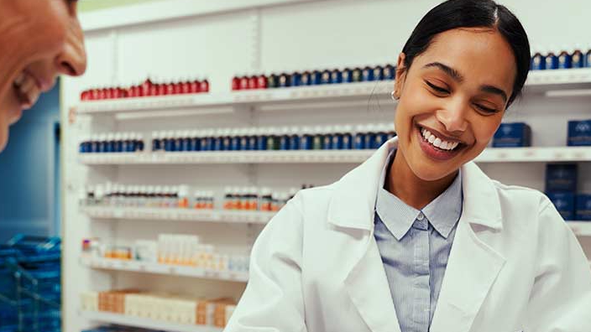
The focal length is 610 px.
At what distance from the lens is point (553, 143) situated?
3.61 metres

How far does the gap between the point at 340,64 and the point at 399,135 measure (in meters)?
2.73

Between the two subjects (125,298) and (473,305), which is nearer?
(473,305)

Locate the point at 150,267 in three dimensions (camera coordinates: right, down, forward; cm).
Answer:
(-107, 75, 445)

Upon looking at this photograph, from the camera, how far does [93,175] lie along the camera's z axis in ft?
16.9

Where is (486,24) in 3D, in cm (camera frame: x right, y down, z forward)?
(43, -32, 143)

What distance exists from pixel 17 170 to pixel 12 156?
0.72 ft

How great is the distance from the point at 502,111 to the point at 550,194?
2151 mm

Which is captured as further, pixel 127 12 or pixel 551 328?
pixel 127 12

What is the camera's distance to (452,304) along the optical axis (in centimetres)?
143

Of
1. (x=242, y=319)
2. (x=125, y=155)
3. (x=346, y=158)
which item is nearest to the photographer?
(x=242, y=319)

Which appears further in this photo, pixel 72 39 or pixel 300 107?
pixel 300 107

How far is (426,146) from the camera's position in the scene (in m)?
1.49

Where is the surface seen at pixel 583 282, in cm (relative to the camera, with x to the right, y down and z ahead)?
(68, 28, 146)

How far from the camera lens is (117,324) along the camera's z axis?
5.05 metres

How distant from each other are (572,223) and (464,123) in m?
2.12

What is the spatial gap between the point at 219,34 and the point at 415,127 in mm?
3487

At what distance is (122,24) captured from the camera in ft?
16.8

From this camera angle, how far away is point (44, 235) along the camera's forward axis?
9.26 m

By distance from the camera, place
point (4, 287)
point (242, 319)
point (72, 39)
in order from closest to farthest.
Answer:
point (72, 39) < point (242, 319) < point (4, 287)

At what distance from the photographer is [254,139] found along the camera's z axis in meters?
4.17

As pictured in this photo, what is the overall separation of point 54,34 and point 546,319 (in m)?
1.31

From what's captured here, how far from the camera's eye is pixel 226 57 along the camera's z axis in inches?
187
